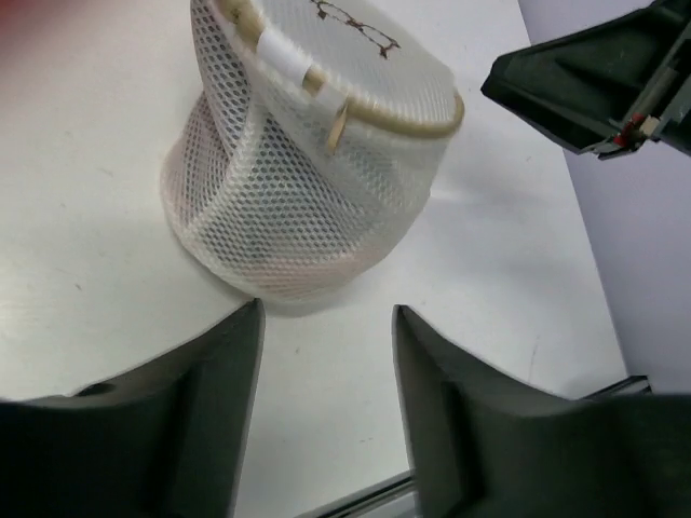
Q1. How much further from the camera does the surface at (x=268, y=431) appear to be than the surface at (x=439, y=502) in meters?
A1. 0.204 meters

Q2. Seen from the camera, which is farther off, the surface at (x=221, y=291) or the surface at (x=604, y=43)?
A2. the surface at (x=221, y=291)

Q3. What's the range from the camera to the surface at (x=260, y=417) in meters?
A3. 0.288 meters

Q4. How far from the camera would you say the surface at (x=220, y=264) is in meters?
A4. 0.265 meters

